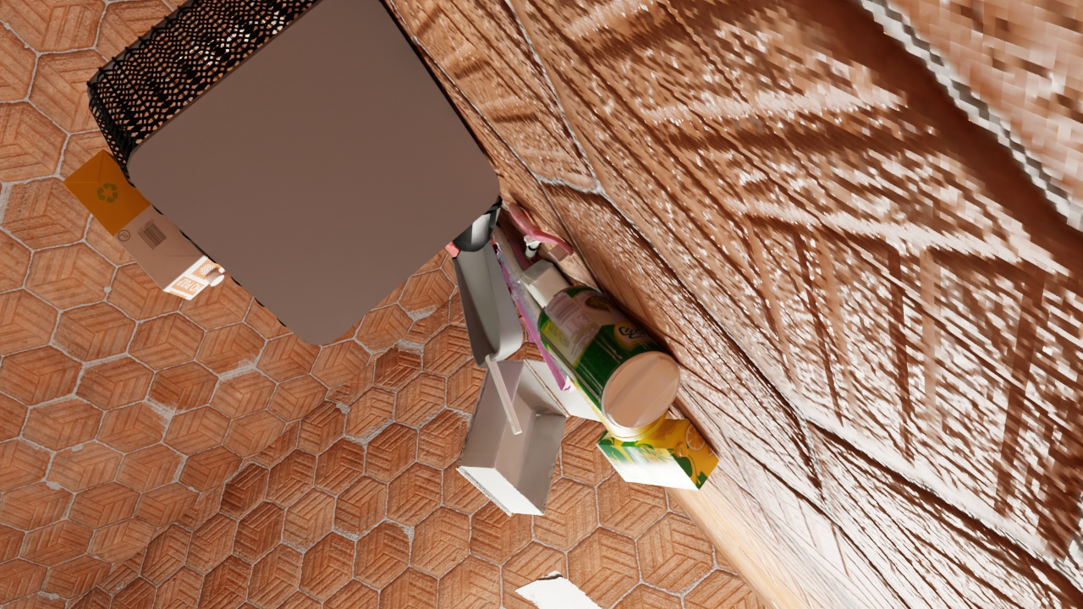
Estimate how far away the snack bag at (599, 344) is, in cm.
84.4
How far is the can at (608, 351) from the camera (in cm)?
61.7
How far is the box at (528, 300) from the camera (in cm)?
93.4
